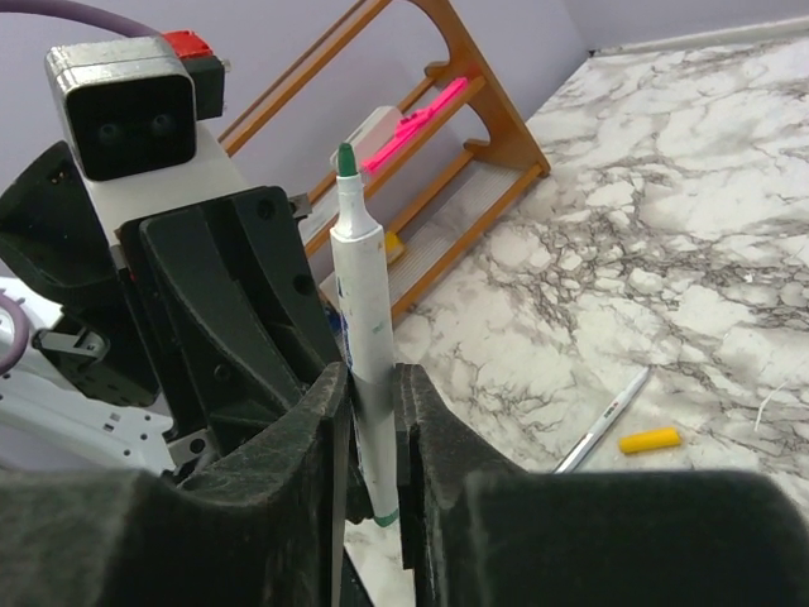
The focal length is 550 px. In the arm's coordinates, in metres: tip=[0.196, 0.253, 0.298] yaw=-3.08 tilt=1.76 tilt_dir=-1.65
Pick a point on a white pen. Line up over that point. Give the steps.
White pen: at (358, 237)
Spot straight below the gripper: below the picture
Error right in the picture ≈ 0.022 m
Error up in the picture ≈ 0.002 m
Picture right, in the arm's axes = (cos(yaw), sin(yaw)) = (cos(-3.08), sin(-3.08)) = (-0.998, -0.062)
Picture up, in the arm's axes = (-sin(yaw), cos(yaw)) = (0.062, -0.998)
Move = error right × picture right + error up × picture up = 0.022 × (-0.998, -0.062) + 0.002 × (0.062, -0.998) = (-0.022, -0.003) m
Goal = tip + move = (0.196, 0.253) + (-0.022, -0.003) = (0.174, 0.250) m
Distance to move = √((-0.022)² + (-0.003)²) = 0.022 m
Already lined up (within 0.02 m)? 0.022 ≥ 0.02, so no
